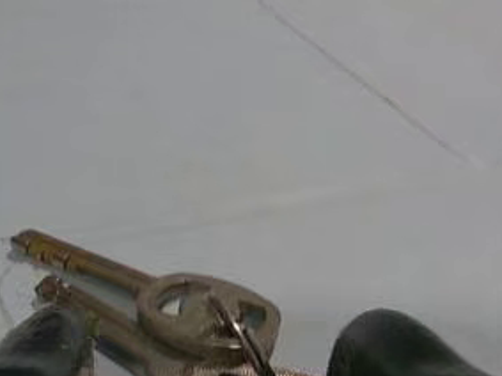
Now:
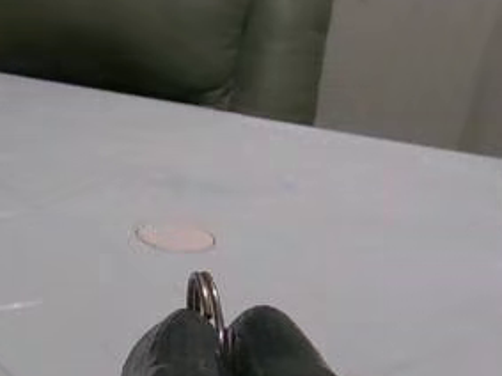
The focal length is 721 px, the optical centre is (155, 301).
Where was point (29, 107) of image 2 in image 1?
out of view
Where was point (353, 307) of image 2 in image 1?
out of view
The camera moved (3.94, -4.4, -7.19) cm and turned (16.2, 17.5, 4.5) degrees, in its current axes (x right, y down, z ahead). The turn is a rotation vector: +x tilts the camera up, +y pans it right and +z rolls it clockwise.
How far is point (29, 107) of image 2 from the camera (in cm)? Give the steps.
In image 1: out of view, so can't triangulate
Depth: about 78.4 cm
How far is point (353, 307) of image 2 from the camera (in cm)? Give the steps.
In image 1: out of view, so can't triangulate
Depth: about 37.4 cm
